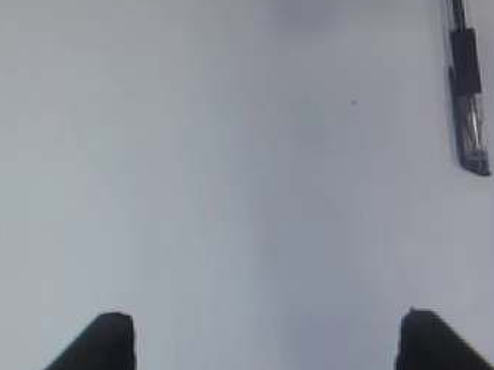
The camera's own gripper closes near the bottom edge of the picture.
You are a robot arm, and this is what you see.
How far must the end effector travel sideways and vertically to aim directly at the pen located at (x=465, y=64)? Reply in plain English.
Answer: Adjust 9.2 centimetres right and 0.2 centimetres up.
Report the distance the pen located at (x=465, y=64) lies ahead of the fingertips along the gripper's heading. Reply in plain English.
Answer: 22.3 centimetres from the fingertips.
